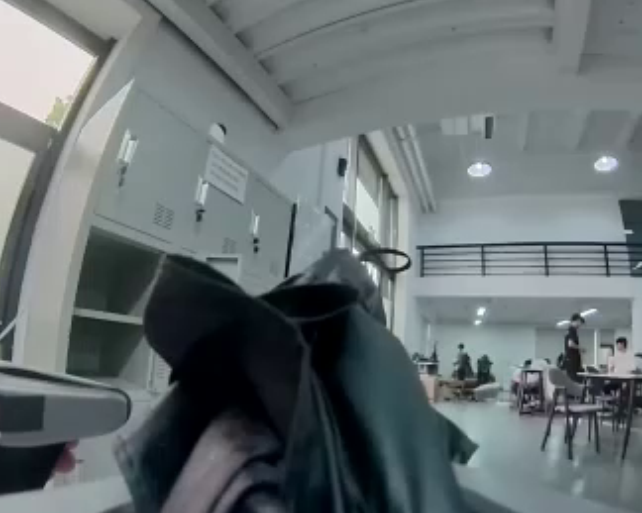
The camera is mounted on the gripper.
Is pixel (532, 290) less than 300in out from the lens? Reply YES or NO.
YES
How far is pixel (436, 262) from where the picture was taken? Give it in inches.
About 234.4in from the camera.
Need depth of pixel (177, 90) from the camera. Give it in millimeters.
Somewhere near 1476mm.
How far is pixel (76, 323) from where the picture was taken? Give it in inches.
Depth: 35.3in.
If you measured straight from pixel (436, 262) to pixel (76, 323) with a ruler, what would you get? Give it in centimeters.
Roughly 602.8cm.
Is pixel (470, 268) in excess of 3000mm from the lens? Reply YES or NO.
YES
